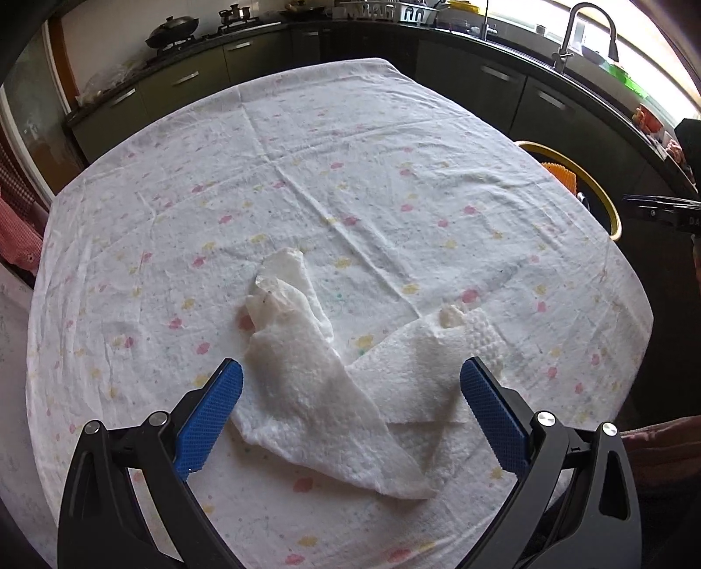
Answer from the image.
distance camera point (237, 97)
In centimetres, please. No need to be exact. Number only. 28
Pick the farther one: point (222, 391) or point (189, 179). point (189, 179)
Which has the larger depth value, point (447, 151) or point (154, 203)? point (447, 151)
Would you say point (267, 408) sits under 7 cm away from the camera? No
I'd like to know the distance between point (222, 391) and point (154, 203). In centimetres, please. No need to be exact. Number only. 20
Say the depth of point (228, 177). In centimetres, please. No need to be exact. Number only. 20
